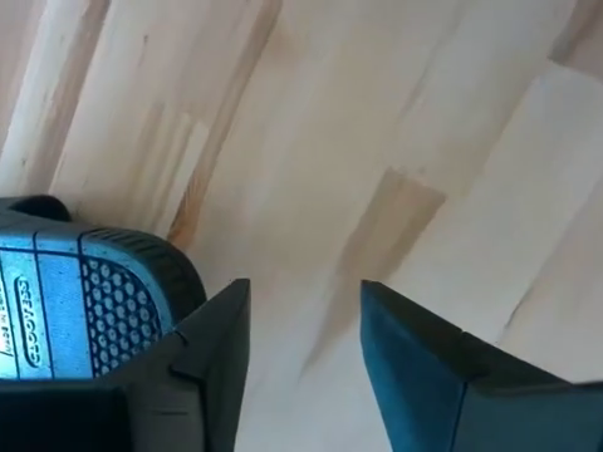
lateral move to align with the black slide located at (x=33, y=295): 11.3 cm to the left
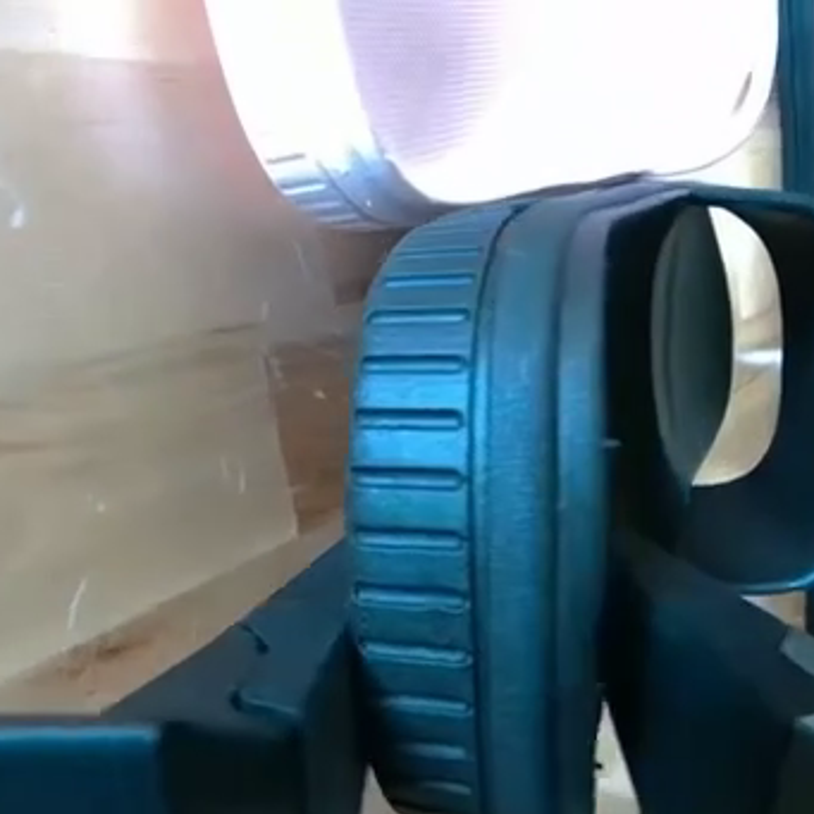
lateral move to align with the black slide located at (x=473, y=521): 0.6 cm to the left
